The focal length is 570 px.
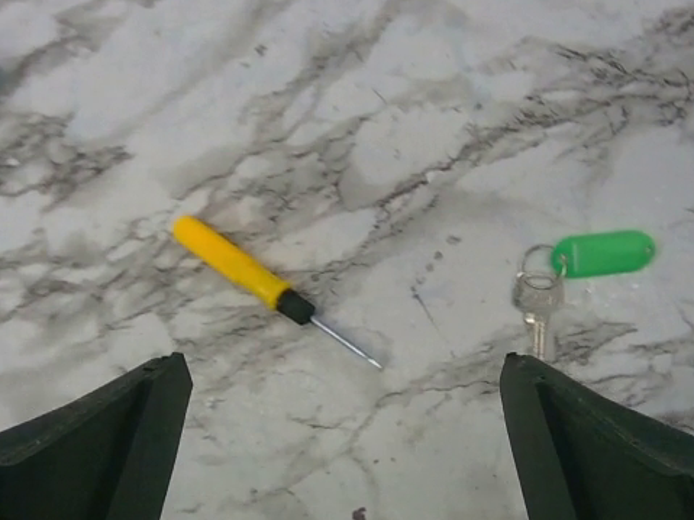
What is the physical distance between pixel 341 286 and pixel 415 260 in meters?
0.043

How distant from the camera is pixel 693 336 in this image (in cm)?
26.6

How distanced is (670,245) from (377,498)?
0.645 feet

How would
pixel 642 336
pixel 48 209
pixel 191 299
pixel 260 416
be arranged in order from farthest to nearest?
pixel 48 209 > pixel 191 299 > pixel 260 416 > pixel 642 336

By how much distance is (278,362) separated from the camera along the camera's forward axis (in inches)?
12.47

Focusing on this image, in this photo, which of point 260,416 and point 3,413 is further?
point 3,413

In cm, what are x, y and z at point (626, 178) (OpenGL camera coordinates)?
(14.2, 4.1, -28.7)

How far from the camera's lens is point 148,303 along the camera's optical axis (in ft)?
1.128

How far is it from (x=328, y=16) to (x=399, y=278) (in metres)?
0.164

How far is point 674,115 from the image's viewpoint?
0.287m

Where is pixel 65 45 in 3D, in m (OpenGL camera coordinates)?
(-0.188, 0.143, -0.393)

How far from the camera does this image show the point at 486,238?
30.0 cm

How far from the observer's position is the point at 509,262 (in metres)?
0.294

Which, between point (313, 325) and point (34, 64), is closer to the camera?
point (313, 325)

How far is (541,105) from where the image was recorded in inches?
12.00

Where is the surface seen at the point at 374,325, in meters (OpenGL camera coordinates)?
(0.015, -0.036, -0.307)

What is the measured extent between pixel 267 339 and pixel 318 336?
0.098ft

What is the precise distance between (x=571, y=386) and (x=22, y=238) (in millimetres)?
370

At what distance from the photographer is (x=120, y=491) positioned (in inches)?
4.28

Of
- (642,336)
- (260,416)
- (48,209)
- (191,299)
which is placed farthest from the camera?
(48,209)

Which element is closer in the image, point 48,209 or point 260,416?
point 260,416

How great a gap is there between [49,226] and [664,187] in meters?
0.362

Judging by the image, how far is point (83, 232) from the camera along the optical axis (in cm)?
36.4
